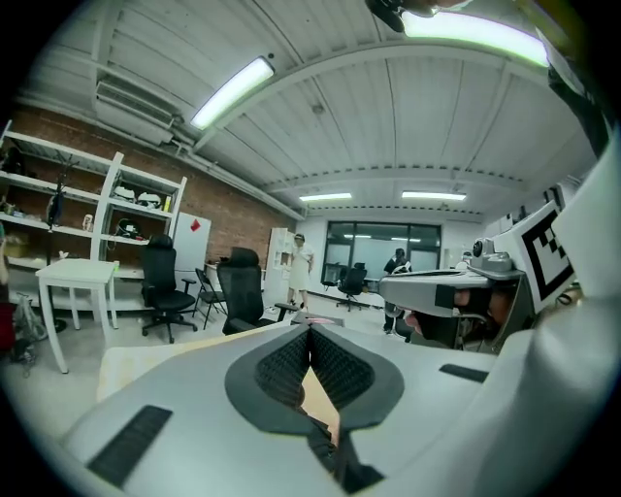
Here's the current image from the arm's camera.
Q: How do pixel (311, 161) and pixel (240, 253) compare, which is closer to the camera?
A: I'd say pixel (240, 253).
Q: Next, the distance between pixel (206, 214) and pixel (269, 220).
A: My estimate is 1.84 m.
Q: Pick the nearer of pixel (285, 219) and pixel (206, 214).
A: I'd say pixel (206, 214).
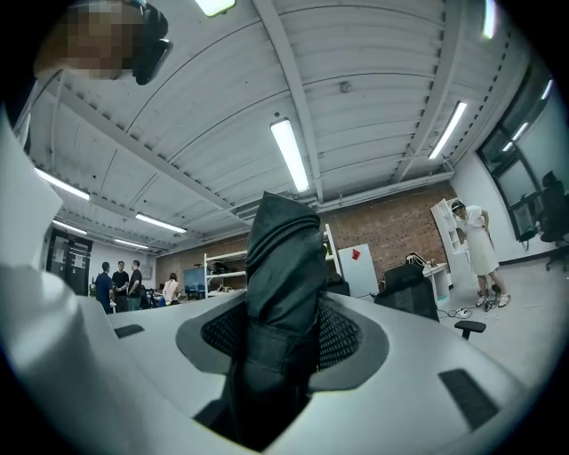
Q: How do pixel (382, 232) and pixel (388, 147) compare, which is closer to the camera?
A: I'd say pixel (388, 147).
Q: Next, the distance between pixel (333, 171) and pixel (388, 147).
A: My estimate is 1.11 m.
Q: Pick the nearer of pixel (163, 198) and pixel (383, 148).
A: I'd say pixel (383, 148).
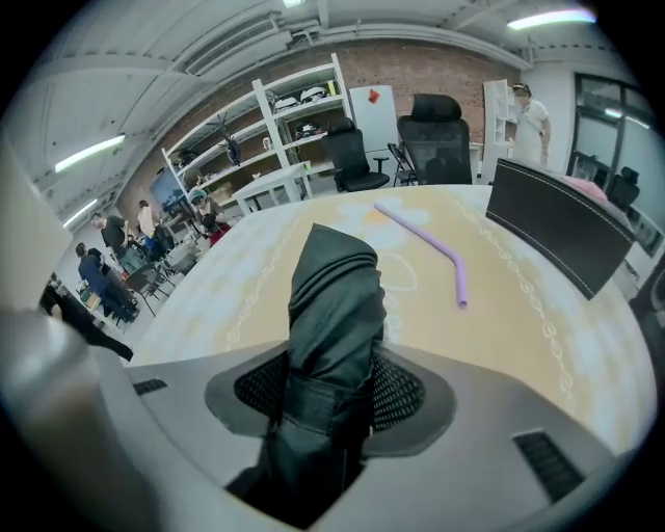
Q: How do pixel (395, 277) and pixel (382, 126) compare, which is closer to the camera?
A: I'd say pixel (395, 277).
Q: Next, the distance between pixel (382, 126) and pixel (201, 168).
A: My estimate is 3.37 m.
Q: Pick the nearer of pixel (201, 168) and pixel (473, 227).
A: I'd say pixel (473, 227).
